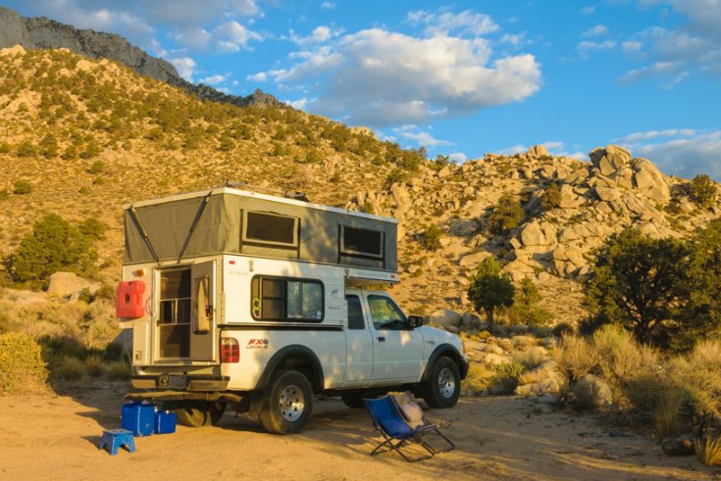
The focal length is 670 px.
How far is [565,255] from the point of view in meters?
40.0

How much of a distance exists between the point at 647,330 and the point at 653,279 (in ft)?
5.74

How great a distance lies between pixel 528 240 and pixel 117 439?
35.6 m

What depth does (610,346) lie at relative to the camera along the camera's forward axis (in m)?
14.0

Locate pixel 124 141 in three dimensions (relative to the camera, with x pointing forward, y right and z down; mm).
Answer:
(53793, -19091, -7999)

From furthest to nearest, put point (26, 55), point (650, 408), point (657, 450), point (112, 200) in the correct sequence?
point (26, 55)
point (112, 200)
point (650, 408)
point (657, 450)

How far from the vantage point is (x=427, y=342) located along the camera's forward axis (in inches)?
472

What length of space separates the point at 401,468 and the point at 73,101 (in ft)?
193

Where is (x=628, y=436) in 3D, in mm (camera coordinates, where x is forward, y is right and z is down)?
(9344, 3771, 2763)

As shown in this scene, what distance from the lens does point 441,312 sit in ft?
101

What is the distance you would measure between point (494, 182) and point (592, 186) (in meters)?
7.84

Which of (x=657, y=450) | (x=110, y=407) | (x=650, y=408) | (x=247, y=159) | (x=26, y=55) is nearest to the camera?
(x=657, y=450)

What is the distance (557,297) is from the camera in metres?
36.4

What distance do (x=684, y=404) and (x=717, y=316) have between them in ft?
42.1

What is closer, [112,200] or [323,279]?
[323,279]

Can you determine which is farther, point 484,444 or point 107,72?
point 107,72

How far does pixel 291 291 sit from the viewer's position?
32.2 feet

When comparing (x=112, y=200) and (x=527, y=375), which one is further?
(x=112, y=200)

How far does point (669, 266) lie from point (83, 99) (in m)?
53.0

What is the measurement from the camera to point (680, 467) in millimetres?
7568

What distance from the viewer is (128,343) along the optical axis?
658 inches

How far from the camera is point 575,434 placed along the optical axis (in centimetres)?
960

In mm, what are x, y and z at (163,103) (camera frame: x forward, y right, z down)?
(62172, -18395, -12811)
